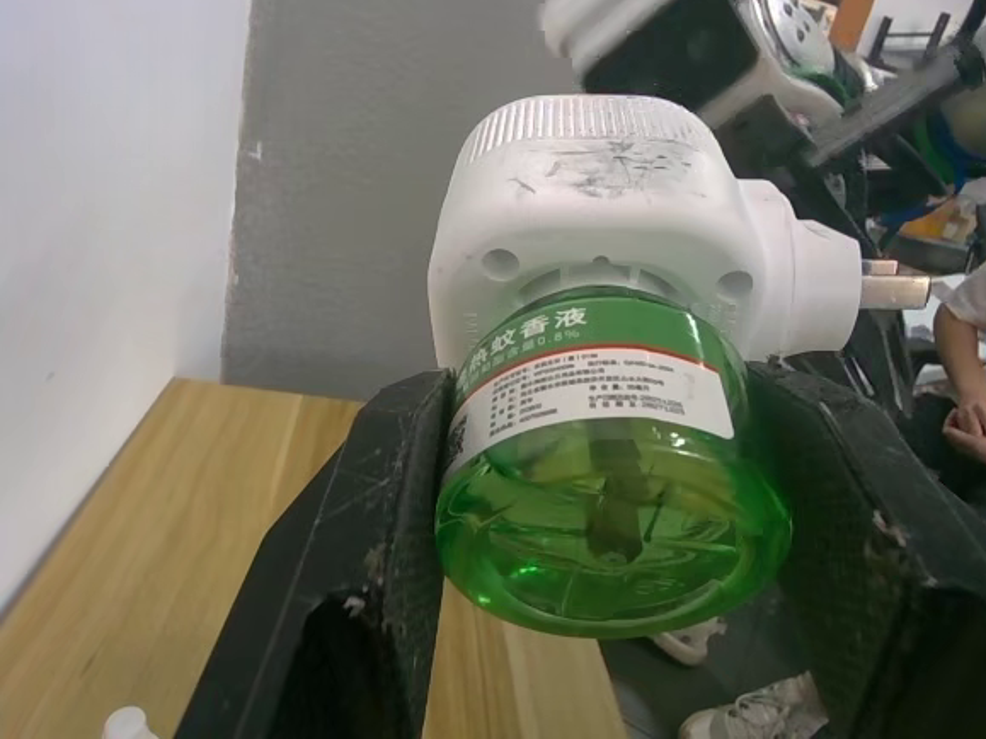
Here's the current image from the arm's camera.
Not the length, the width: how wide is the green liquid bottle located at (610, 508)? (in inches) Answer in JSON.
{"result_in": 1.4}
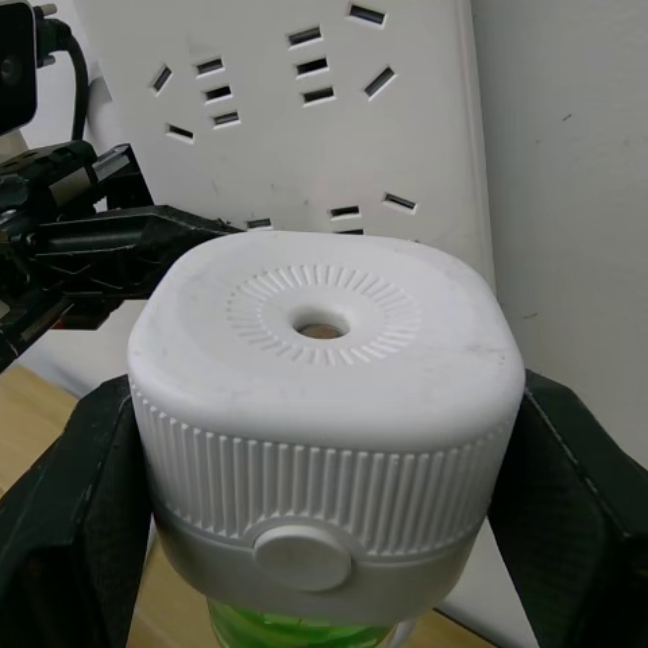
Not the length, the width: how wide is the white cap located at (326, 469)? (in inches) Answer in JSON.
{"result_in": 2.0}
